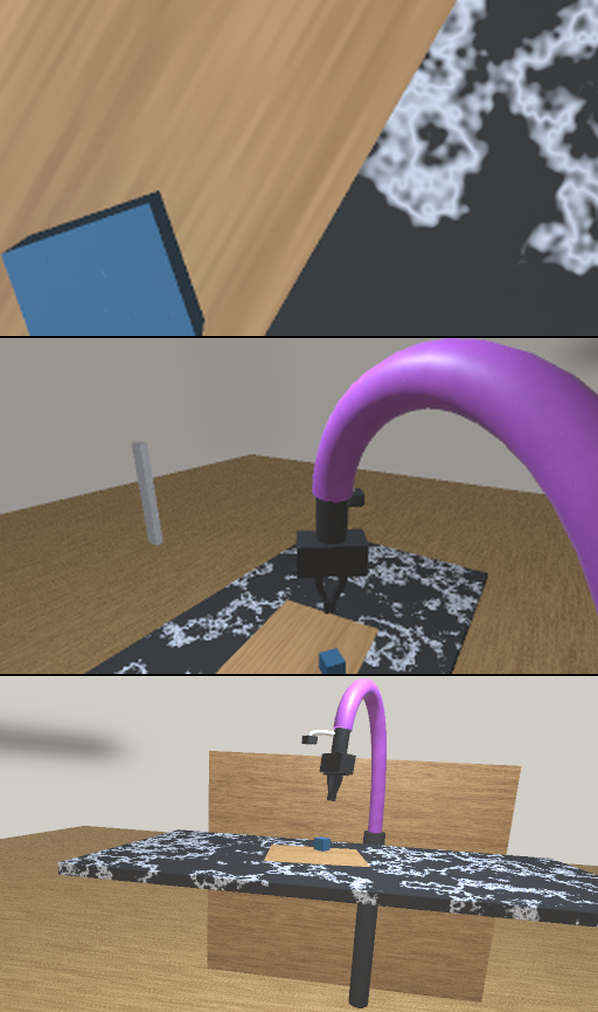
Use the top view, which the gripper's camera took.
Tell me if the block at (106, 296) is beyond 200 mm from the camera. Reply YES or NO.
YES
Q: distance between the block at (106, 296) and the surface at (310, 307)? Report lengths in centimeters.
Just about 6.5 cm.
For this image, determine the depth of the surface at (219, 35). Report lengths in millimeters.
316 mm.
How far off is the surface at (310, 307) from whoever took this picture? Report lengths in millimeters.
That's 323 mm.
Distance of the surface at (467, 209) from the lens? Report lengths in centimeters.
About 32.3 cm.
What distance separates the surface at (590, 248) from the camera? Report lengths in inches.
Roughly 12.8 in.
